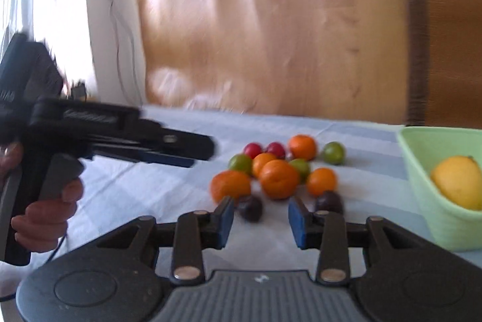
### Teleop here, how wide is the tangerine at [279, 178] so I can set the jaws? Answer in m.
0.039 m

### Is the tangerine at [279, 178] nearer to the camera than the pale green basket, or the other way round?
the pale green basket

